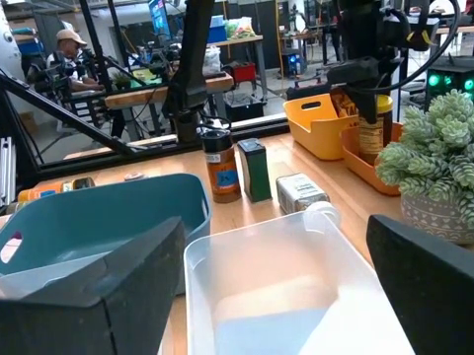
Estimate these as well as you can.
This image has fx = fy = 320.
Q1. Would a coin placed midway between the spice jar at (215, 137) and the cap at (70, 35) be on the right of the cap at (70, 35) in the photo? Answer in JSON.
A1. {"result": "yes"}

Q2. If the spice jar and the cap at (70, 35) swapped places, would the spice jar end up farther from the camera than it is now? Answer in JSON.
A2. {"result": "yes"}

Q3. Does the cap at (70, 35) sit sideways between the spice jar and the image's right edge? Answer in JSON.
A3. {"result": "no"}

Q4. Cropping in from just one edge, from which edge, top or bottom, would the spice jar survive longer than the cap at (70, 35)? Answer in JSON.
A4. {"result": "top"}

Q5. To focus on the spice jar instead of the cap at (70, 35), should a photographer set the lens farther or nearer? Answer in JSON.
A5. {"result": "nearer"}

